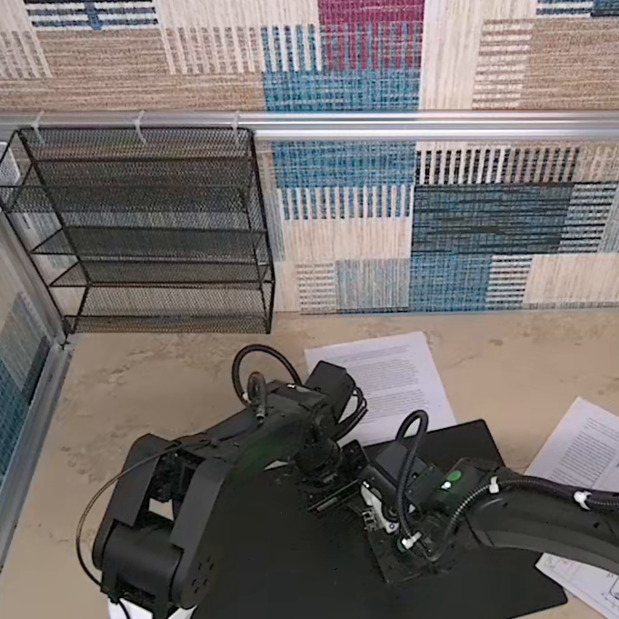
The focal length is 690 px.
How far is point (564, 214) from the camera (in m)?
1.126
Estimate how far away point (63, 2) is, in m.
0.843
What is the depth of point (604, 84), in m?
0.948
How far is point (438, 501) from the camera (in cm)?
67.2
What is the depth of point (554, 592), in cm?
91.1
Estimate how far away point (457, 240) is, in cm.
116.0
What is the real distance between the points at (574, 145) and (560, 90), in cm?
9.7
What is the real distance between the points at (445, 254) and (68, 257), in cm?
63.3
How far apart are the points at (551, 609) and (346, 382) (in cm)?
39.9
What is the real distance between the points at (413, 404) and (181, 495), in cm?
57.1
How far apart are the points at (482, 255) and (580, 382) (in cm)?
27.2
